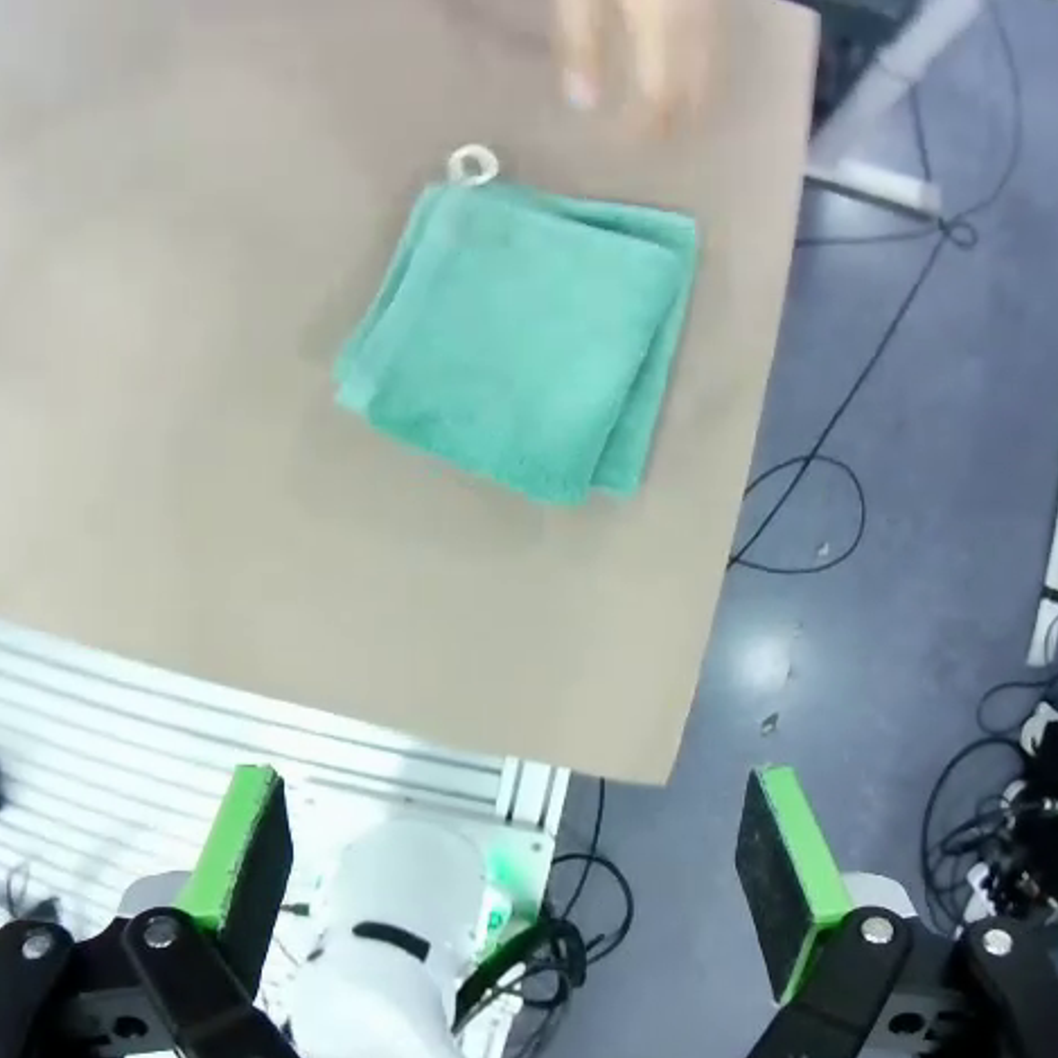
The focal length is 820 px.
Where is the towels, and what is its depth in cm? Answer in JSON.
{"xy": [526, 334], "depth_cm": 50.4}
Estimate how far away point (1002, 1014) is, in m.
0.08
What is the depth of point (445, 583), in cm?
55.9
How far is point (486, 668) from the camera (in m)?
0.56
